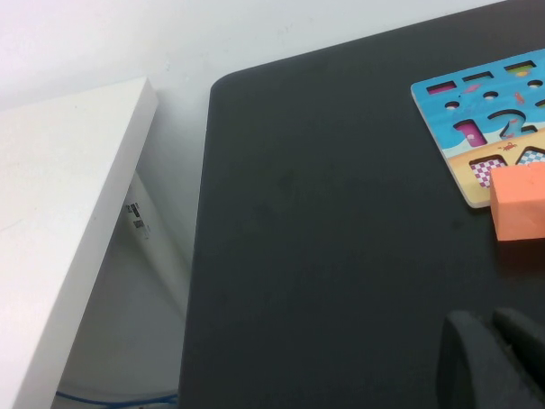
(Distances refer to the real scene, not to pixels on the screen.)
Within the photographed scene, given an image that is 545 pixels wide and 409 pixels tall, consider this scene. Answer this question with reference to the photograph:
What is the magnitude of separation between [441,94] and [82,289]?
34.5cm

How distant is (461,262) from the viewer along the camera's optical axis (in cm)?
34.6

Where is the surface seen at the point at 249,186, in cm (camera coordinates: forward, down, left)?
(46.0, -1.6, 1.9)

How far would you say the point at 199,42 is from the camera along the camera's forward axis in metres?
0.611

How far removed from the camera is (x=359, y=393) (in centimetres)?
29.5

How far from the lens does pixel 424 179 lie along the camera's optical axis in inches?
16.32

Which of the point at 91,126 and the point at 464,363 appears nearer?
the point at 464,363

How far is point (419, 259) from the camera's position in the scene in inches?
14.03

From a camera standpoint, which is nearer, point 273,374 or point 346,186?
point 273,374

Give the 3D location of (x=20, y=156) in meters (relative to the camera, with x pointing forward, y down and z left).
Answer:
(0.547, -0.048, 0.249)

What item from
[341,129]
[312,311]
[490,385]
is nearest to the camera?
[490,385]

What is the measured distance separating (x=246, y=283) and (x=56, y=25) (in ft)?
1.281

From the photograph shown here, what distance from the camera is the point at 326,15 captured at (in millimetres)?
605

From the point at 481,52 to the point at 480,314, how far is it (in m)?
0.316

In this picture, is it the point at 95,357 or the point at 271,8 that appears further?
the point at 95,357

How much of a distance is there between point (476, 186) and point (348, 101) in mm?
175

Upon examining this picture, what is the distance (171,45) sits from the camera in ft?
2.003

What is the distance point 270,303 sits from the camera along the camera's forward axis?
1.171ft

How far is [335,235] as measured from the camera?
15.41 inches

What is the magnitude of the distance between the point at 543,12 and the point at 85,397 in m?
0.806

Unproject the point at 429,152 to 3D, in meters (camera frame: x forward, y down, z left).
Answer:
(0.438, -0.041, -0.125)

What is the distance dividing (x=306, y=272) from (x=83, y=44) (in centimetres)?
39.6

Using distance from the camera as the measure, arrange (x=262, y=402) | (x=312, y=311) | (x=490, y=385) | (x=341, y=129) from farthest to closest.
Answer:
(x=341, y=129) → (x=312, y=311) → (x=262, y=402) → (x=490, y=385)
